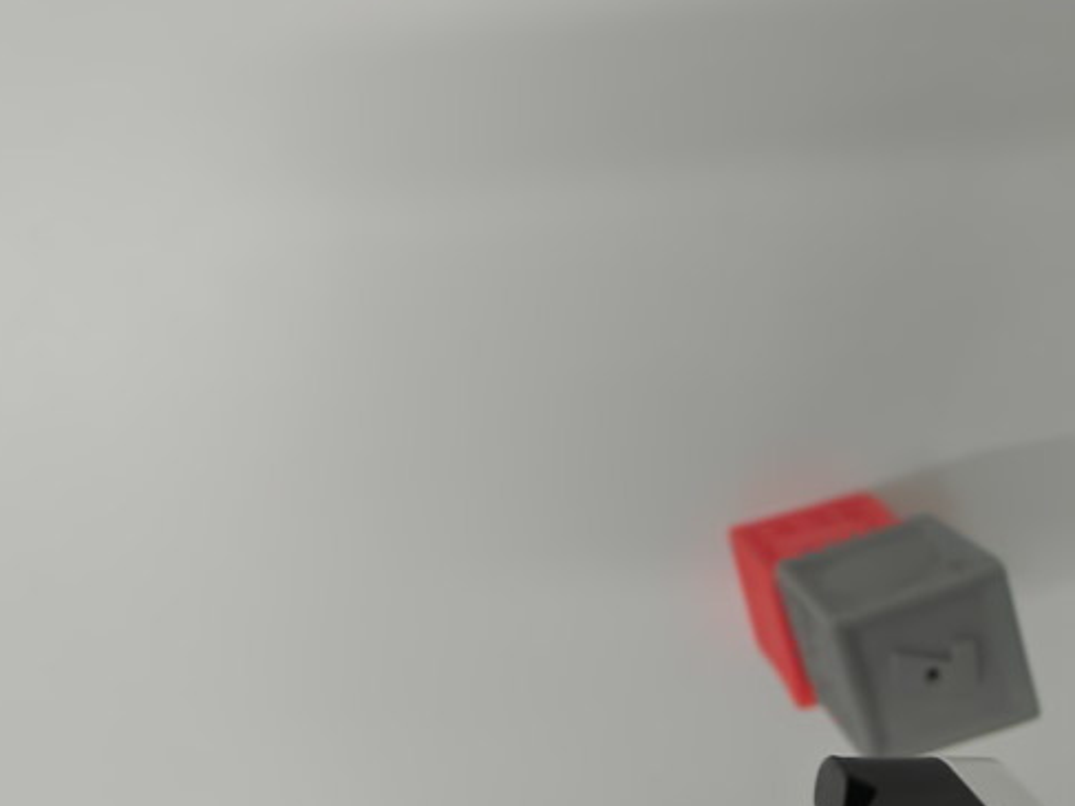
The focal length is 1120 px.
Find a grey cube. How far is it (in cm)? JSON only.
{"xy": [914, 639], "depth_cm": 34.7}
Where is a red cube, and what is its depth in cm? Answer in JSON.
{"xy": [764, 577], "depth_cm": 40.6}
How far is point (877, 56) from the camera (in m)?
0.399
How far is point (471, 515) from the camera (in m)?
0.452
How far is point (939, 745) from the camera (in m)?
0.357
